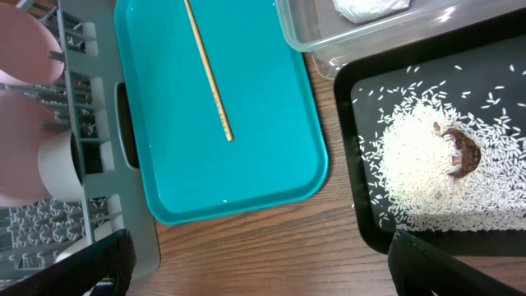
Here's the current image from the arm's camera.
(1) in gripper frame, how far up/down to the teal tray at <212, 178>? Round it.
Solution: Down: 13 centimeters.
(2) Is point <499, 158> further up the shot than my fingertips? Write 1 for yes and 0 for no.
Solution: 1.
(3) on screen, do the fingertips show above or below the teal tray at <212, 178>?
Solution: Below.
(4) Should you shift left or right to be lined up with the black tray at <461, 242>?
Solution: Right.
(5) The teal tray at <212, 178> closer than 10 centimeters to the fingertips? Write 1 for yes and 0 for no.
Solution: 0
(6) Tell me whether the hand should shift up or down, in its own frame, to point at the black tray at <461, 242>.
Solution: Down.
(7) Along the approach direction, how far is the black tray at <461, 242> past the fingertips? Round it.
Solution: Approx. 12 centimeters.
